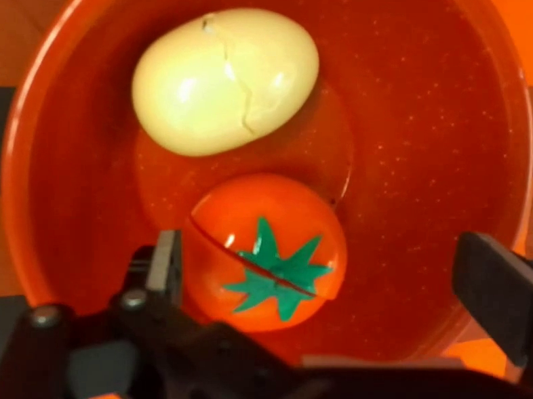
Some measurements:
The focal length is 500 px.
width (the cracked-looking egg located at (x=225, y=82))	0.043 metres.
real length of the cracked-looking egg located at (x=225, y=82)	0.064 metres.
distance from the artificial tomato located at (x=276, y=260) to the cracked-looking egg located at (x=225, y=82)	0.061 metres.
